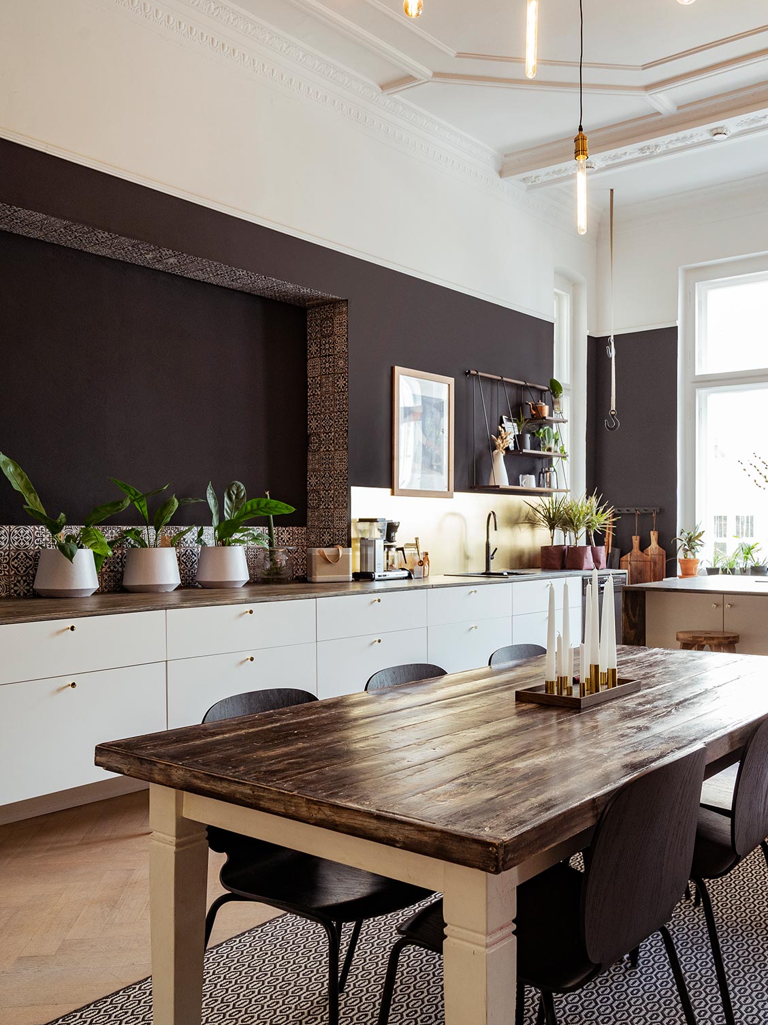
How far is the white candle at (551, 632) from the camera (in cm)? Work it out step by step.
Opposite edges: (551, 583), (551, 694)
True size ≈ 29.5 cm
Apparent size = 694 − 583 = 111 px
Focal length ≈ 910 px
Depth = focal length × true size ÷ apparent size = 910 × 29.5 ÷ 111 = 241.8 cm
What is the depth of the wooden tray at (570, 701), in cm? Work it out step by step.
Opposite edges: (514, 694), (639, 690)
True size ≈ 33.1 cm
Apparent size = √((639 − 514)² + (694 − 690)²) = 125 px
Depth = focal length × true size ÷ apparent size = 910 × 33.1 ÷ 125 = 241.0 cm
